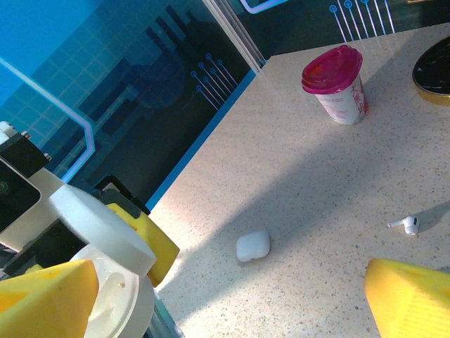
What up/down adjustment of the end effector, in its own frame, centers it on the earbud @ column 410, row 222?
The TCP, moving up or down in the tool frame to center on the earbud @ column 410, row 222, needs to go 122 mm down.
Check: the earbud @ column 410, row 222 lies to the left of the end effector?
no
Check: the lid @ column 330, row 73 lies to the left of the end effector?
no
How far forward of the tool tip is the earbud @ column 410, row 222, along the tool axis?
The earbud @ column 410, row 222 lies ahead of the gripper tips, along the gripper axis, by 193 mm.
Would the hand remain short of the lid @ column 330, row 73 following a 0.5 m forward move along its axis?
no
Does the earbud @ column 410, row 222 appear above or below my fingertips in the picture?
In the picture, the earbud @ column 410, row 222 is above the fingertips.
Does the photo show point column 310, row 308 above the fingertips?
No.
